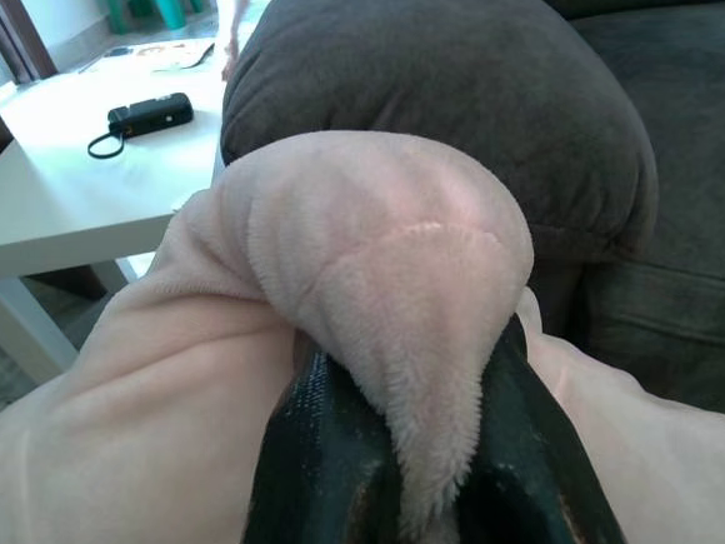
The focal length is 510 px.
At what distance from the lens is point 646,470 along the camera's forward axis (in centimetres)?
11.3

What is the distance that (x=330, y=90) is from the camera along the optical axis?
0.246 metres

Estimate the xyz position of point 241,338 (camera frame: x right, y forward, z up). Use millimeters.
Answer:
(-27, 112, -15)

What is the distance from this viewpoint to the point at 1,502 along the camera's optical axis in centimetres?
10.3

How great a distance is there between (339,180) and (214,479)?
0.222ft

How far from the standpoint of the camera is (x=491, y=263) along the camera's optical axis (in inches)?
2.46

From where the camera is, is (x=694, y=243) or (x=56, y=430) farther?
(x=694, y=243)

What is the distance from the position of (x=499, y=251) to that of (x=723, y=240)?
35.8 cm

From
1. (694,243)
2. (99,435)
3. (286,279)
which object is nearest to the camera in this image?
(286,279)

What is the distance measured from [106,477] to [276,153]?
73 millimetres

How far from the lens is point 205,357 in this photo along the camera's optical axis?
11.1 cm

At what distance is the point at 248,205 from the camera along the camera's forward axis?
8.5 cm

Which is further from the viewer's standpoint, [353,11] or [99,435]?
[353,11]

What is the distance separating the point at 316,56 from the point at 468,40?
78mm

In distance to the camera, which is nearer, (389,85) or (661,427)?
(661,427)

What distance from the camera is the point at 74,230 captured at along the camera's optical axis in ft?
1.869

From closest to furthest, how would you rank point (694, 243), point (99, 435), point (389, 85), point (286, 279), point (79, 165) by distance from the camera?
point (286, 279) → point (99, 435) → point (389, 85) → point (694, 243) → point (79, 165)

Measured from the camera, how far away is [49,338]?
27.85 inches

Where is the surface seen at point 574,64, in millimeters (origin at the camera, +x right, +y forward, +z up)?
(117, 277, 115)

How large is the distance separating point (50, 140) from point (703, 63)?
841 mm

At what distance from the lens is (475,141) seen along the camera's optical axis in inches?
9.70

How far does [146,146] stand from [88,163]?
80mm

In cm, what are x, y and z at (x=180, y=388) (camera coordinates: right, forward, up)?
(-3.9, 10.8, -2.5)
